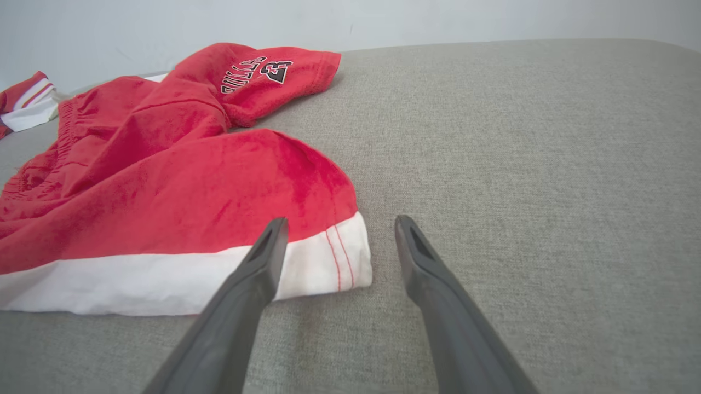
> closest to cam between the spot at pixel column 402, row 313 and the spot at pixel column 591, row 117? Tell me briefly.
The spot at pixel column 402, row 313 sits closer.
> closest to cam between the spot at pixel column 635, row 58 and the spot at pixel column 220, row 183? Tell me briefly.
The spot at pixel column 220, row 183 sits closer.
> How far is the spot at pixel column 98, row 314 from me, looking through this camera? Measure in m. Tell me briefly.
Close to 0.149 m.
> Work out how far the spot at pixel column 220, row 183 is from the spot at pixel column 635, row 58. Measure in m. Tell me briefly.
About 0.411 m.
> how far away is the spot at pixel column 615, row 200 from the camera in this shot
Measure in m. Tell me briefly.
The camera is 0.141 m from the spot at pixel column 615, row 200.
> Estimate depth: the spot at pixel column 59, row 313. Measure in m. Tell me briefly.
0.155 m, roughly.
